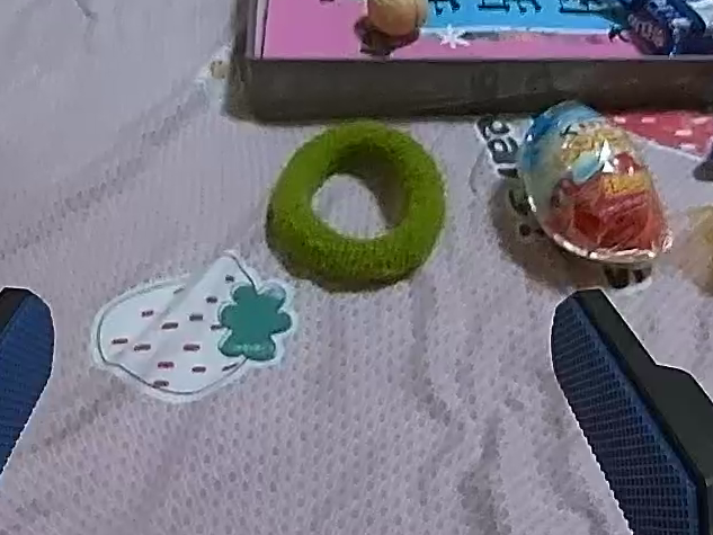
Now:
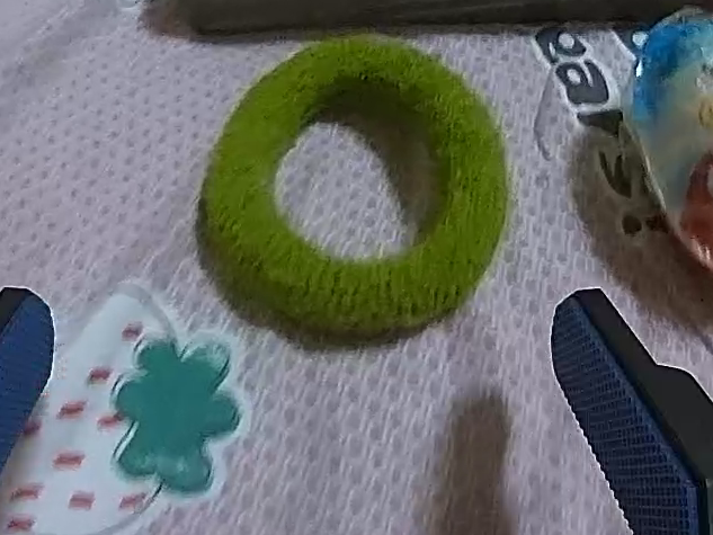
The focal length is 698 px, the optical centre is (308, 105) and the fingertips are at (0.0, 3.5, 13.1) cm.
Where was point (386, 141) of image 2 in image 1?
[377, 182]
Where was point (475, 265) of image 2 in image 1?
[426, 244]
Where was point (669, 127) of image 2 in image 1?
[539, 170]
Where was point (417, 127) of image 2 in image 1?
[394, 171]
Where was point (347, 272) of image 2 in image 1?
[353, 243]
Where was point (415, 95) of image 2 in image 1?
[393, 154]
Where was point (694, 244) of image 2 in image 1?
[553, 234]
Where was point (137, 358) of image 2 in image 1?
[233, 293]
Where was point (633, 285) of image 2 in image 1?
[523, 264]
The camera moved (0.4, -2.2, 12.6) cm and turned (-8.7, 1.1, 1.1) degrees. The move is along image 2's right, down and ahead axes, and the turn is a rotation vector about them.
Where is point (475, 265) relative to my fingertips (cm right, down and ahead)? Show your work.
Same point in image 1: (426, 244)
Lens distortion: small
Corrected for the turn = (426, 244) rotated by (8.7, -1.1, -1.1) degrees = (412, 134)
Shift in y = 134 - 265 = -131 px
Pixels from centre = 134 - 105 = 29 px
Depth = (focal length * move down - pixels from centre * move ahead) / shift = (698 * (-2.2) - 29 * 12.6) / (-131) = (-1535.6 - 365.4) / (-131) = -1901 / (-131) = 14.5 cm
Right of the camera ≈ 3.6 cm
Down from the camera ≈ 3.4 cm
Offset = (right, down, depth) - fingertips = (3.6, 3.4, 14.5) - (0.0, 3.5, 13.1) = (3.6, -0.1, 1.4) cm
If I closed now, would that point be between the fingertips? maybe
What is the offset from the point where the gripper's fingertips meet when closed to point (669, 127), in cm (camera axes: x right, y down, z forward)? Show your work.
Same point in image 1: (539, 170)
Lens distortion: too large to triangulate
Depth by eye ≈ 14.4 cm
Right of the camera ≈ 8.2 cm
Down from the camera ≈ 0.5 cm
Offset = (right, down, depth) - fingertips = (8.2, 0.5, 14.4) - (0.0, 3.5, 13.1) = (8.2, -3.0, 1.3) cm
If I closed now, would that point be between the fingertips? no
